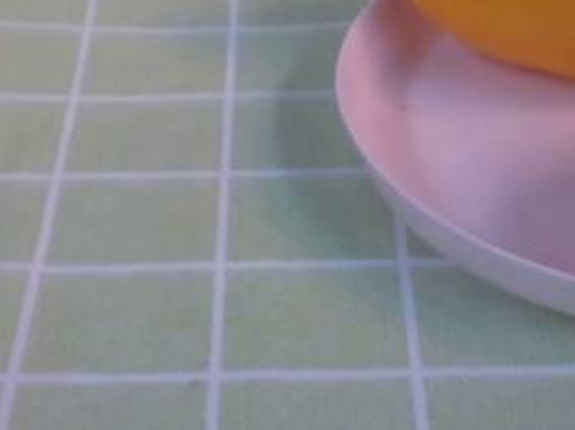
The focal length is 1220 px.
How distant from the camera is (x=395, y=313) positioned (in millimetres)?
305

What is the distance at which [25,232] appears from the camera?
13.21 inches

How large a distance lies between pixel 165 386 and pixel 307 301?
0.045 meters

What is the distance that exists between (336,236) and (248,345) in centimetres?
4.7

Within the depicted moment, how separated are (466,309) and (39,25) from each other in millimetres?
196

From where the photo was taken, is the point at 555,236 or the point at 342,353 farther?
the point at 555,236

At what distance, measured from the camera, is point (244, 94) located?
0.385m

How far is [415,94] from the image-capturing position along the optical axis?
37.8 cm

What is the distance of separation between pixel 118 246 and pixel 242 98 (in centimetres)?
7.7

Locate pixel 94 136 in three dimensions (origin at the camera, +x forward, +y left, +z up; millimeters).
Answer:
(370, 58, 23)

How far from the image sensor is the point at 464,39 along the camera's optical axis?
0.378m

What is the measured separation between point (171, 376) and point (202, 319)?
0.068 ft

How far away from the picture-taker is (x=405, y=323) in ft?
0.992

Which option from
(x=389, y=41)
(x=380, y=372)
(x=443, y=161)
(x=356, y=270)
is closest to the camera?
(x=380, y=372)

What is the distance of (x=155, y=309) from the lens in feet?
1.014

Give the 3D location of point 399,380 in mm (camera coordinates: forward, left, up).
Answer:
(288, -26, -39)

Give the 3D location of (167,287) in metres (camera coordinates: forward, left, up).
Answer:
(0.316, 0.031, -0.019)

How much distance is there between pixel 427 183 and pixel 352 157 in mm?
26

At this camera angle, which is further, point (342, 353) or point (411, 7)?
point (411, 7)

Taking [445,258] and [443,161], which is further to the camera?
[443,161]

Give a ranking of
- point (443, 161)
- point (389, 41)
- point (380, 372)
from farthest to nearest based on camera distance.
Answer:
point (389, 41) > point (443, 161) > point (380, 372)

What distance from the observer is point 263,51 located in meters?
0.405

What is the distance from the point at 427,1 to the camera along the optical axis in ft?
1.218
